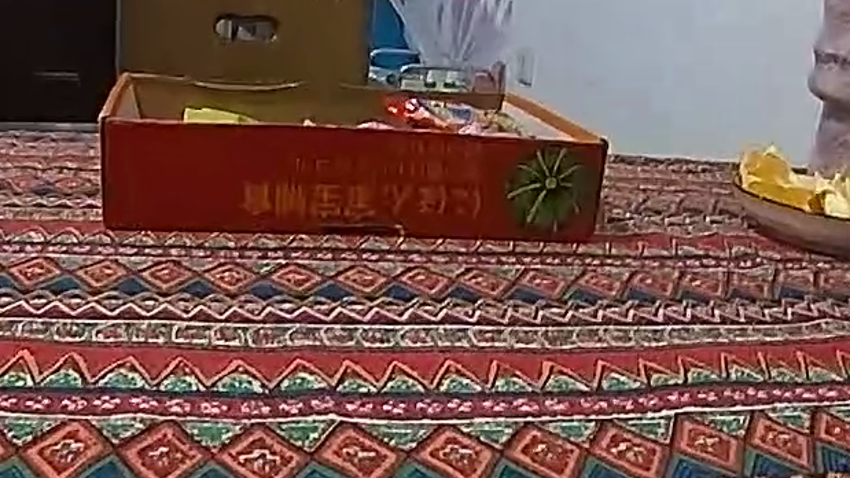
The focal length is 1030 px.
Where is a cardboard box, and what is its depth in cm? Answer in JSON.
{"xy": [308, 171], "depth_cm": 61.9}
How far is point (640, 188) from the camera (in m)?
0.856
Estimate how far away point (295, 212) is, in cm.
62.7
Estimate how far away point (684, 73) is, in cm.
151.9
